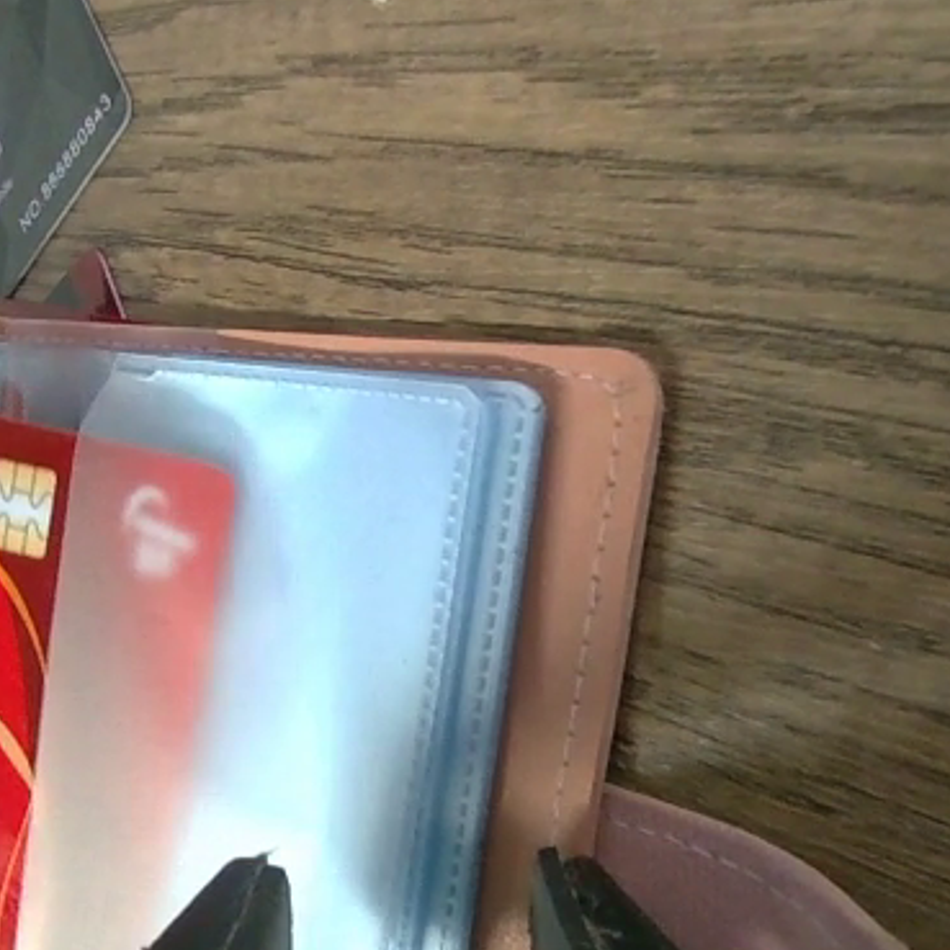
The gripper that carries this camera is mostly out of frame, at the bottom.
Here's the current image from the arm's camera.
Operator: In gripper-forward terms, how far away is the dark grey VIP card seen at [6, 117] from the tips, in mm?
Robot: Roughly 101 mm.
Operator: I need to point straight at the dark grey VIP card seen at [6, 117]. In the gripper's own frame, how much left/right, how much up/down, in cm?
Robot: Shift 6.5 cm to the left and 6.8 cm up.
